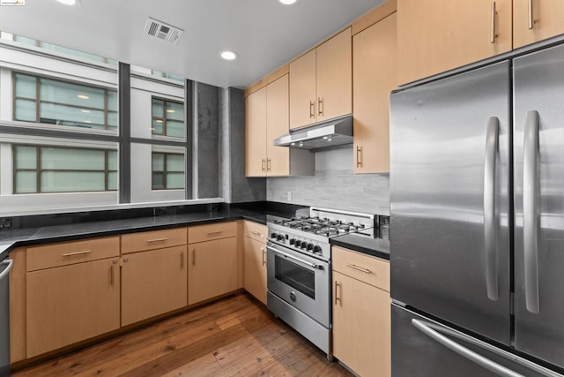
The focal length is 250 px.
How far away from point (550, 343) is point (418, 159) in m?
0.78

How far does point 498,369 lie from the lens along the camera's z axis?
935 mm

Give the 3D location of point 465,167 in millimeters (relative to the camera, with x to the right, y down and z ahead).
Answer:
(748, -86, 1016)

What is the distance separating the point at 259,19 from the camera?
1.87 m

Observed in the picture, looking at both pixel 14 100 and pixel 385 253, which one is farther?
pixel 14 100

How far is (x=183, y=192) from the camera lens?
11.0ft

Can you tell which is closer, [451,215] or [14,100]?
[451,215]

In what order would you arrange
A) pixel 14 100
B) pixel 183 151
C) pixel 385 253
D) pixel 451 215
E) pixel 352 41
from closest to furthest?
pixel 451 215
pixel 385 253
pixel 352 41
pixel 14 100
pixel 183 151

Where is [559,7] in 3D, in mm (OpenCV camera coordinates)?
(945, -616, 851)

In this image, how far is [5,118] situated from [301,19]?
281cm

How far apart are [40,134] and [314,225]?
2755mm

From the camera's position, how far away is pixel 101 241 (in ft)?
6.67

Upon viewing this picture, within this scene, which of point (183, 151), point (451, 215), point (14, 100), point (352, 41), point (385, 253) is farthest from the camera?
point (183, 151)

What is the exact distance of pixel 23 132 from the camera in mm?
2342

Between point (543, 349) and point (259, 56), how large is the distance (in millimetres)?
2670

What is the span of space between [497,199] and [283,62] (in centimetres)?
225

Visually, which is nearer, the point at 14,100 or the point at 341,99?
the point at 341,99

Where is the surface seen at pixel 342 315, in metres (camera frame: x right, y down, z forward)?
(0.41, 0.87, 1.71)

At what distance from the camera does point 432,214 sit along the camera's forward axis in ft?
3.68

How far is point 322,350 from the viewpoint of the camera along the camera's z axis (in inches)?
72.4

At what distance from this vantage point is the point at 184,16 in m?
1.83

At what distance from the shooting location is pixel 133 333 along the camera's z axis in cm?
220

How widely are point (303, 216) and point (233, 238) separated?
0.82 metres
